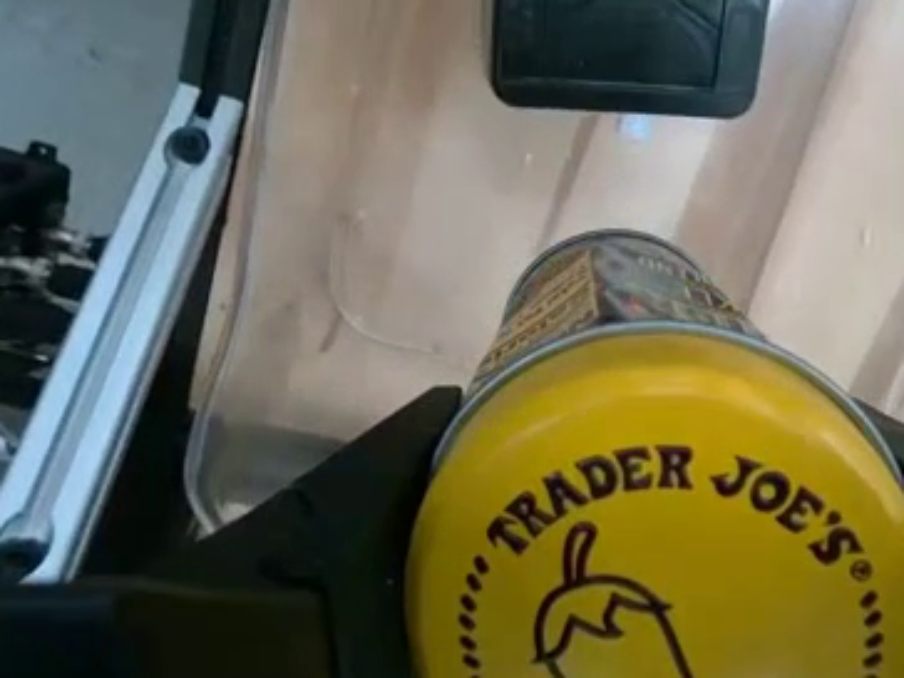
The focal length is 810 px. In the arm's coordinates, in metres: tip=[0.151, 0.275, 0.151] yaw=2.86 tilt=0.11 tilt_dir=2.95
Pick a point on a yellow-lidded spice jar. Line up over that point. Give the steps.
Yellow-lidded spice jar: at (669, 490)
Spot straight below the gripper: (645, 427)
Gap right in the picture ≈ -0.007 m, ignoring height (the point only appears right of the landing spot because of the viewpoint)
Gap up in the picture ≈ 0.016 m, ignoring height (the point only appears below the landing spot because of the viewpoint)
Picture right, in the arm's axes = (cos(yaw), sin(yaw)) = (cos(2.86), sin(2.86)) = (-0.961, 0.278)
Picture up, in the arm's axes = (-sin(yaw), cos(yaw)) = (-0.278, -0.961)
Move = gap right × picture right + gap up × picture up = -0.007 × (-0.961, 0.278) + 0.016 × (-0.278, -0.961) = (0.002, -0.017) m
New position = tip + move = (0.151, 0.275) + (0.002, -0.017) = (0.153, 0.258) m
Distance to move = √(0.002² + (-0.017)²) = 0.017 m
Already lined up (within 0.02 m)? 0.017 < 0.02, so yes
